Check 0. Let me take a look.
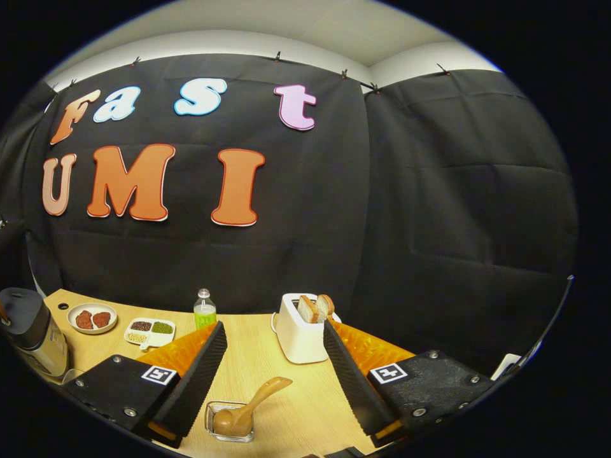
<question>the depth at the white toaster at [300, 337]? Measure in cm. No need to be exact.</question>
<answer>Roughly 40 cm.</answer>
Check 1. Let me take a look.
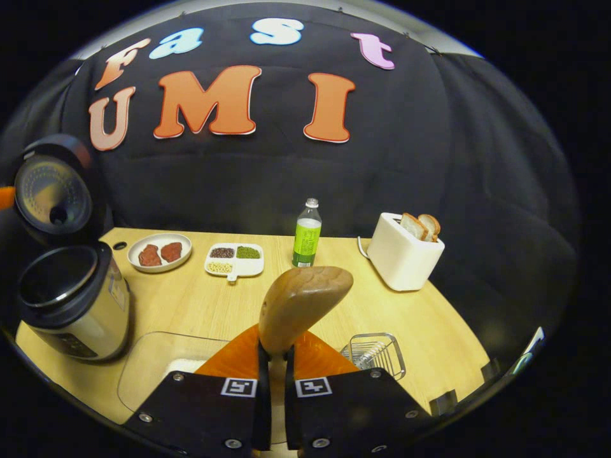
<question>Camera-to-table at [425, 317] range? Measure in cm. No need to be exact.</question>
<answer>Roughly 38 cm.</answer>
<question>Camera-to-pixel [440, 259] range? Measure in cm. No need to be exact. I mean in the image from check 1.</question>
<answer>Roughly 75 cm.</answer>
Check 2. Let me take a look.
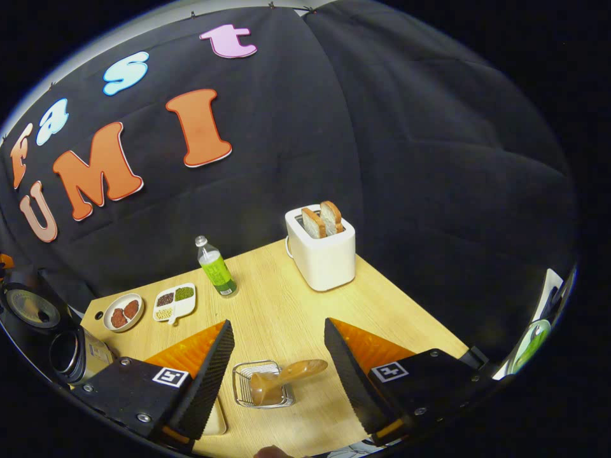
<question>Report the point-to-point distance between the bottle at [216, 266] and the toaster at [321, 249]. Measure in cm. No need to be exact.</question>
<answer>Roughly 26 cm.</answer>
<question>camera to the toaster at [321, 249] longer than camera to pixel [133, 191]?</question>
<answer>Nope.</answer>
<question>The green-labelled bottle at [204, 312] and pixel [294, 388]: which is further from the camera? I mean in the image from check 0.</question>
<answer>The green-labelled bottle at [204, 312].</answer>
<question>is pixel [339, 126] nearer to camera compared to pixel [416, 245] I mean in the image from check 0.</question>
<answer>Nope.</answer>
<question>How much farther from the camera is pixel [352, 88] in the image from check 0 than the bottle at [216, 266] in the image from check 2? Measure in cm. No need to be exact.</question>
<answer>38 cm.</answer>
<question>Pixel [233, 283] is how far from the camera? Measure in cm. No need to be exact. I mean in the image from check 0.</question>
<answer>Roughly 69 cm.</answer>
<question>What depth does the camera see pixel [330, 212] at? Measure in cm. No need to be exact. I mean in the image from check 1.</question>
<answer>Roughly 74 cm.</answer>
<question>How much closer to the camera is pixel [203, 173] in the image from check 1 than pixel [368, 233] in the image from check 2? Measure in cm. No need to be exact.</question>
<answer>30 cm.</answer>
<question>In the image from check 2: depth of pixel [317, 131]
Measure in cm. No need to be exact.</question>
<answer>Roughly 67 cm.</answer>
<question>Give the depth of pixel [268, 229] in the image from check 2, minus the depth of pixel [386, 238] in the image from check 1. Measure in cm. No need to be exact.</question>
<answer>21 cm.</answer>
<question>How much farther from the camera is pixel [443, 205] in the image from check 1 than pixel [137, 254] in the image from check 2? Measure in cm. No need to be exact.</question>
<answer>18 cm.</answer>
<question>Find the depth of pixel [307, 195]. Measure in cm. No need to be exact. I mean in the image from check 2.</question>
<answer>Roughly 76 cm.</answer>
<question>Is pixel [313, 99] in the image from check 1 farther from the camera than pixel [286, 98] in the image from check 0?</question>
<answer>Nope.</answer>
